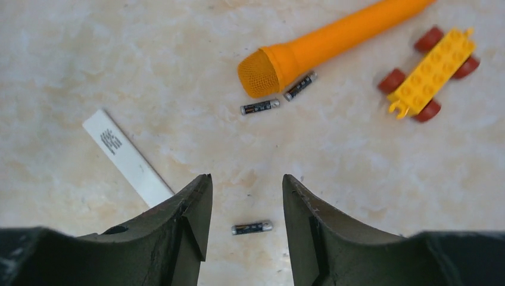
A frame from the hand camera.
**Hey, is the dark battery at (268,104) within 10 inches of your fingertips right now?
[A] No
[B] Yes**
[B] Yes

